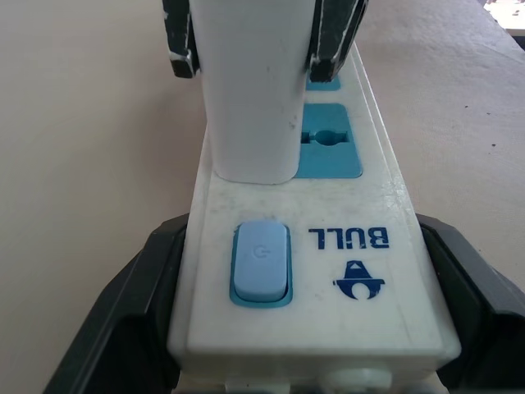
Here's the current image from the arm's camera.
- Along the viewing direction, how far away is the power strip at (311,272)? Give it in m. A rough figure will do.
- Around 0.07 m
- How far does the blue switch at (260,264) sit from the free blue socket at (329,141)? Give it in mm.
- Around 51 mm
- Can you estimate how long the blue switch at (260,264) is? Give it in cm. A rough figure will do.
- Around 2 cm
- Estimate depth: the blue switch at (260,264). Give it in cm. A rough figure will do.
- Around 7 cm
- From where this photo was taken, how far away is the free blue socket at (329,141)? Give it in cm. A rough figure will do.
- Around 10 cm
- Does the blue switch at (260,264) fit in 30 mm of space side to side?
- Yes
